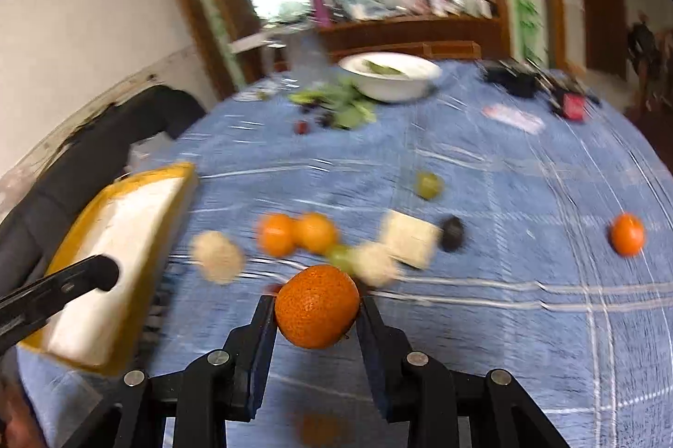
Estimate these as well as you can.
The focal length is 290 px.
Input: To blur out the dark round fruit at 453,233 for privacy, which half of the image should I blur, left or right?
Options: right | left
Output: right
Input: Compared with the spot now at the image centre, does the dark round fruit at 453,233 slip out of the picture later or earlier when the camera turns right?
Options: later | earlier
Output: later
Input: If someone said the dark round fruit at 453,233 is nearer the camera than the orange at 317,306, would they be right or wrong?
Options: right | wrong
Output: wrong
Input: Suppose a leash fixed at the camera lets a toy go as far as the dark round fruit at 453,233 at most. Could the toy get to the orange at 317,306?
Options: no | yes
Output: yes
